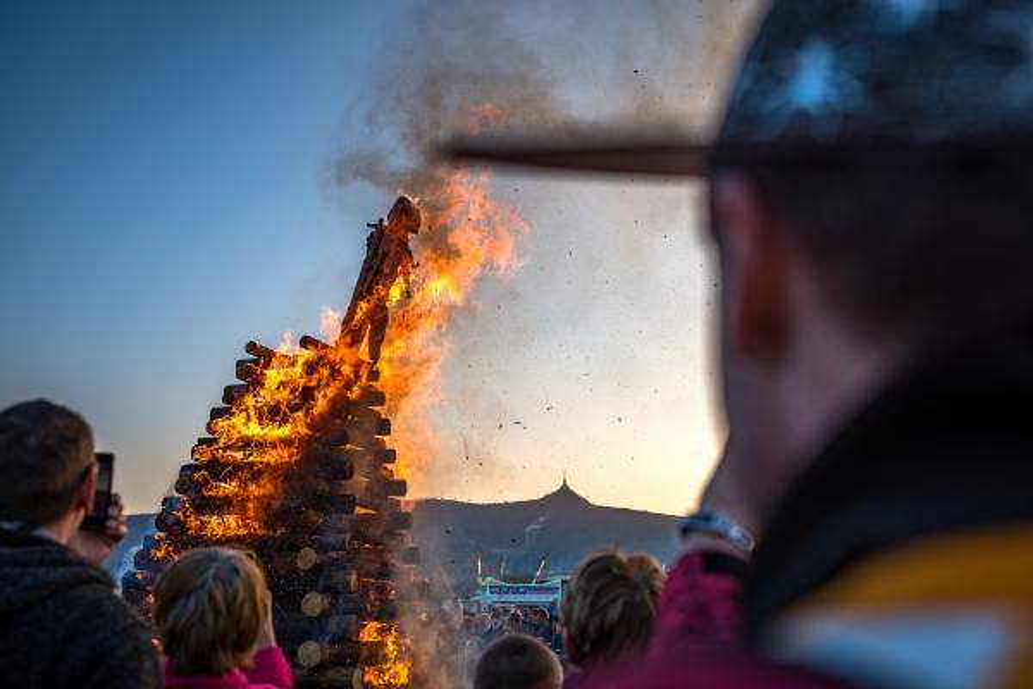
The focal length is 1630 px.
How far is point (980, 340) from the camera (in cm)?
129.7
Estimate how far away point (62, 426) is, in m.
2.492
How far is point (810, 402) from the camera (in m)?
1.356
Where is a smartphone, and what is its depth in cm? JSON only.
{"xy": [102, 493], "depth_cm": 275.4}
